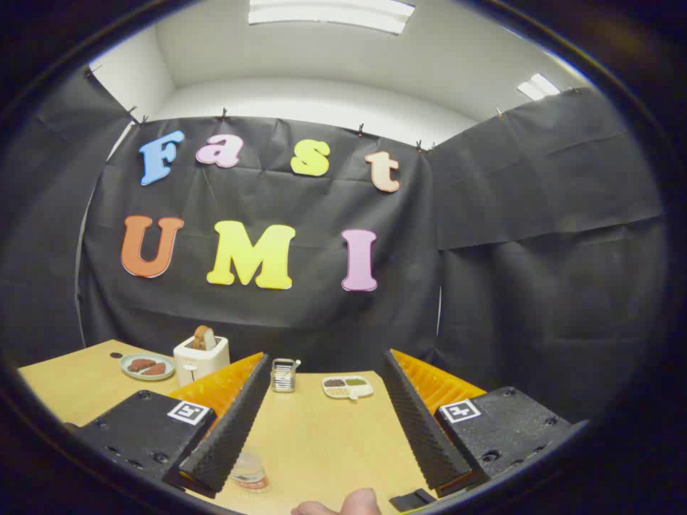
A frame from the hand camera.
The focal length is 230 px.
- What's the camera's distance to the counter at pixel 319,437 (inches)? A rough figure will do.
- 14 inches
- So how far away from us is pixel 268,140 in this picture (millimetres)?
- 1044 millimetres
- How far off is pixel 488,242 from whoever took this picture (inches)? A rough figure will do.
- 34 inches
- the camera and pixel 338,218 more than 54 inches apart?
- No
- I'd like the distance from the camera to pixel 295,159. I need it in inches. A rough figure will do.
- 42 inches
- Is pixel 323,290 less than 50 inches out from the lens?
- Yes
